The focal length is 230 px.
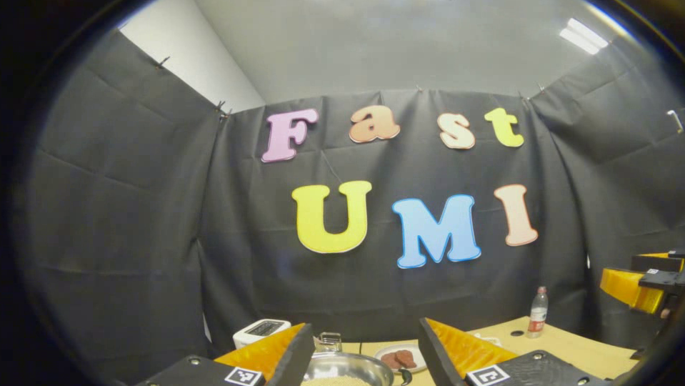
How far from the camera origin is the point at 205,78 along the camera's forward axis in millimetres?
1551

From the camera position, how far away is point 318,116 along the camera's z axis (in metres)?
1.21

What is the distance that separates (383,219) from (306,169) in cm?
45.2

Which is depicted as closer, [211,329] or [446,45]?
[211,329]

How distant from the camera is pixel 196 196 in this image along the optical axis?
39.75 inches

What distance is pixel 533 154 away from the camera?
94.5 cm

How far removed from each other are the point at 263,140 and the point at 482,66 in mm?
2493

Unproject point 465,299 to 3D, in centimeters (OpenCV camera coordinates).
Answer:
(51.3, 50.6, 76.6)

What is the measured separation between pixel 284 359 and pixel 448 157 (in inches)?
44.20

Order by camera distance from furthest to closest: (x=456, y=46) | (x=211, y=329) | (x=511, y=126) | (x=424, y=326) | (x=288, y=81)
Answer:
(x=288, y=81)
(x=456, y=46)
(x=511, y=126)
(x=211, y=329)
(x=424, y=326)

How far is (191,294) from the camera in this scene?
769 mm

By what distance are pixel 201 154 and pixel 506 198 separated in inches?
63.76

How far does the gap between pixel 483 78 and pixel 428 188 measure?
89.52 inches

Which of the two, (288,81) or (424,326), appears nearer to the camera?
(424,326)

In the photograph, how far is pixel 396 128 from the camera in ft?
3.62

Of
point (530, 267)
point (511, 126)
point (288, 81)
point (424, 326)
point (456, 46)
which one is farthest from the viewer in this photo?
point (288, 81)

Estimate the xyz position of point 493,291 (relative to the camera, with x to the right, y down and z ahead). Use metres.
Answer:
(0.652, 0.478, 0.744)

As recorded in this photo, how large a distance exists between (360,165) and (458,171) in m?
0.47

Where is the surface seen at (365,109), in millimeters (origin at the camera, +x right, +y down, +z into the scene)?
(115, -523, 1181)

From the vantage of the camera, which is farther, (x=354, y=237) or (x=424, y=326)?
(x=354, y=237)

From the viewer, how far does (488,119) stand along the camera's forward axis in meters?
1.08

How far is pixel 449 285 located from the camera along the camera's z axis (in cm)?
80.5

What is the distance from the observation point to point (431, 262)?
33.73 inches
